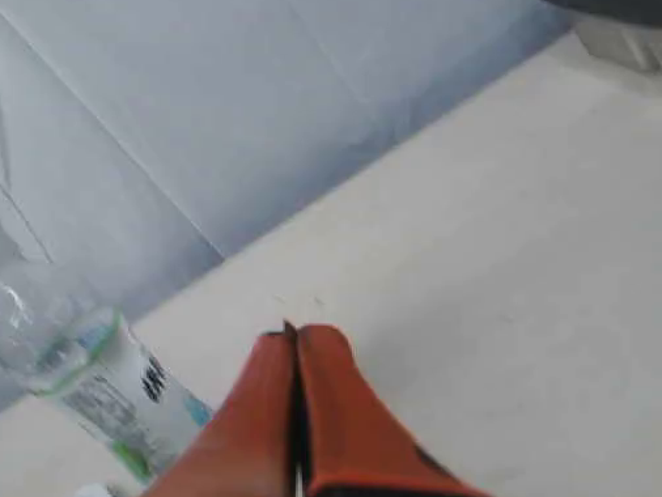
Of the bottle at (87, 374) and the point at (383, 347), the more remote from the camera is the point at (383, 347).
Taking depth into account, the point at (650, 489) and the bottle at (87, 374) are 29.3cm apart.
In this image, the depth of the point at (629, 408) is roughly 33.1cm.
